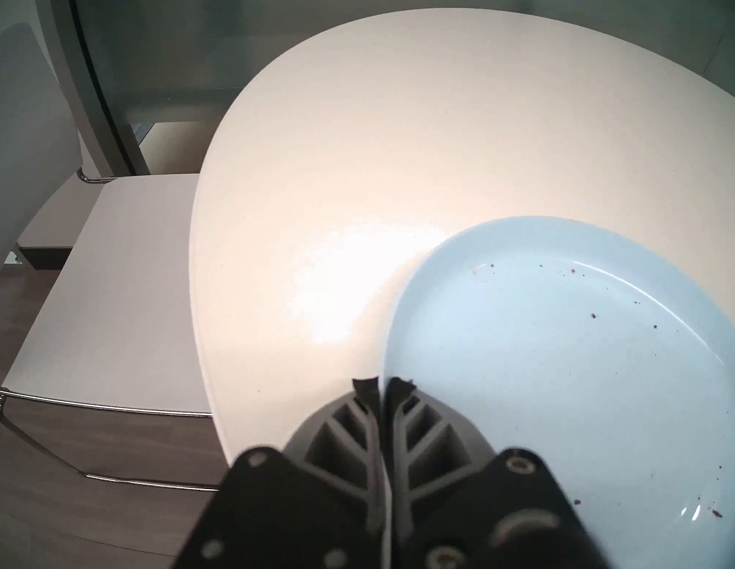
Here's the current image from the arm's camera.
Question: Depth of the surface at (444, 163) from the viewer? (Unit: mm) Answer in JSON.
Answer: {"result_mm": 223}

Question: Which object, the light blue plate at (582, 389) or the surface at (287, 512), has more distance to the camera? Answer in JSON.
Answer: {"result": "light blue plate at (582, 389)"}

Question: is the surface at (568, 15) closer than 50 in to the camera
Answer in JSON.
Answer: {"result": true}

